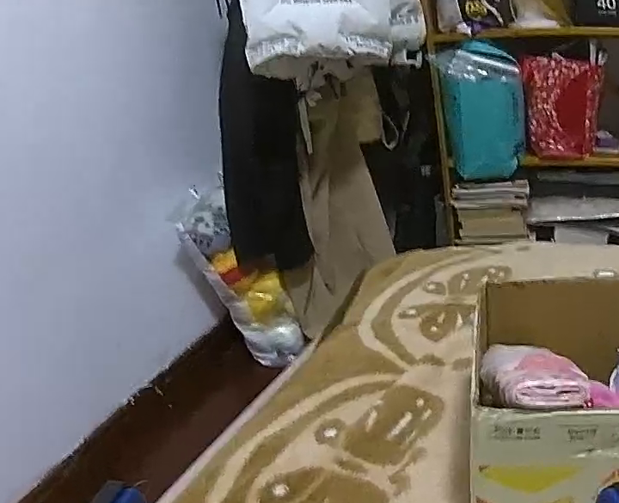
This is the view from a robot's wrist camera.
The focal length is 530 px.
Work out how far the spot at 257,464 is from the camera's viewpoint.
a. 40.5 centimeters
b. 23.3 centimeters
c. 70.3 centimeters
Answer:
a
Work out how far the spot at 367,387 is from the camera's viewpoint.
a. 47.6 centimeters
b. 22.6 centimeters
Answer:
a
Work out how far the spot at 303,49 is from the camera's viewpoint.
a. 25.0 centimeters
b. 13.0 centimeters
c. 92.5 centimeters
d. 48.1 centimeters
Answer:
c
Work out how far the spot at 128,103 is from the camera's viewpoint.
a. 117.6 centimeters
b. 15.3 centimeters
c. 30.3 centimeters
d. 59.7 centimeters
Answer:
a
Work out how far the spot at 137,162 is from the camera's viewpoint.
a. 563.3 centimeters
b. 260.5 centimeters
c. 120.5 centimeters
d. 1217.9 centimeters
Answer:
c
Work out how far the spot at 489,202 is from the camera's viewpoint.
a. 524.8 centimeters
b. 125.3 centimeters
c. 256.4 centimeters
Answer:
b
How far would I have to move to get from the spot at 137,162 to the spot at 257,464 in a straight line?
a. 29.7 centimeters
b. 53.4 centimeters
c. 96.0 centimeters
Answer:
c
